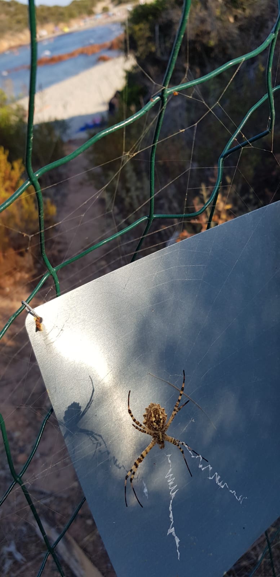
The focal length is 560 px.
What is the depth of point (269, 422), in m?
0.150
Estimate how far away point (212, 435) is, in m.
0.141
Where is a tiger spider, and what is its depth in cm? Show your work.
Pixel: (156, 433)
Endpoints: (127, 506), (183, 370)
Apparent span = sqrt((183 - 127)**2 + (506 - 370)**2) = 147 px
Actual span ~ 3.5 cm
Depth = focal length * actual span / apparent span = 560 * 3.5 / 147 = 13.3 cm
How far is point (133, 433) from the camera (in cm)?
13.3
